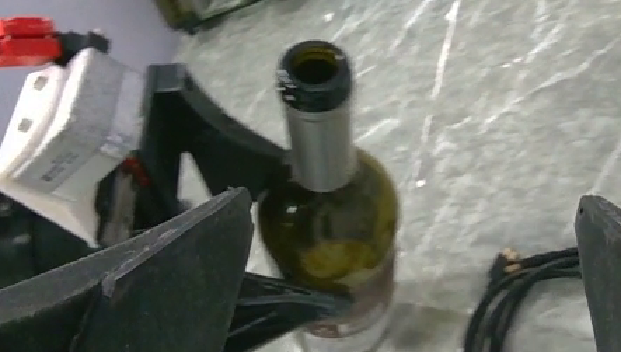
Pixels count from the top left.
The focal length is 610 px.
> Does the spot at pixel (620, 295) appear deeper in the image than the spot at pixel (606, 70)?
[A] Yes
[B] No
B
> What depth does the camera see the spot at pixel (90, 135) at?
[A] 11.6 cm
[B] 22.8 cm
B
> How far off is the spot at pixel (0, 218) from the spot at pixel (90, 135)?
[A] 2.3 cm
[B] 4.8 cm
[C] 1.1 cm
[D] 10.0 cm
D
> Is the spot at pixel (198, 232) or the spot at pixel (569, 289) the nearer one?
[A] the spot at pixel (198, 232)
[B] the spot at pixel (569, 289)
A
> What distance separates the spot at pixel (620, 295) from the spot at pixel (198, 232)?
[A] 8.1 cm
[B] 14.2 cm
A
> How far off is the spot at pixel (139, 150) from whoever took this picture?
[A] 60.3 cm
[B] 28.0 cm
B
